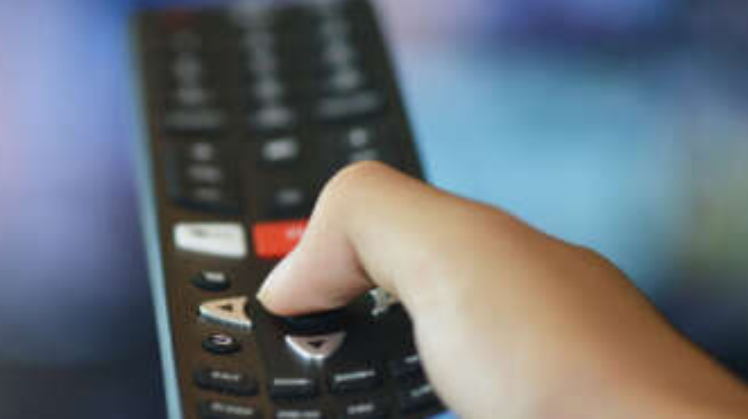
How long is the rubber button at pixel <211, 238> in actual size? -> about 1.2 cm
